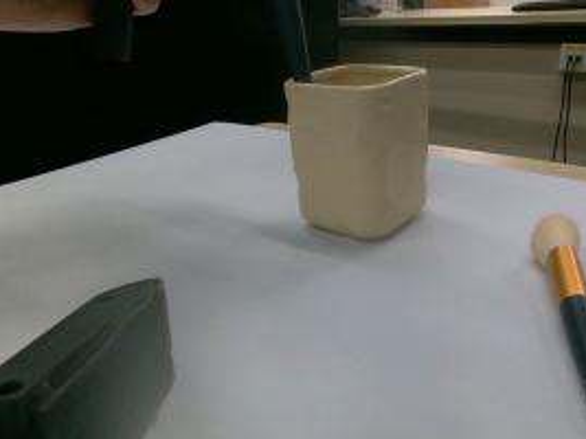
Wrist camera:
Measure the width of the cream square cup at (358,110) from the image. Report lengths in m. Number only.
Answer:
0.096
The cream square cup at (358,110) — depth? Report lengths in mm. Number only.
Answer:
293
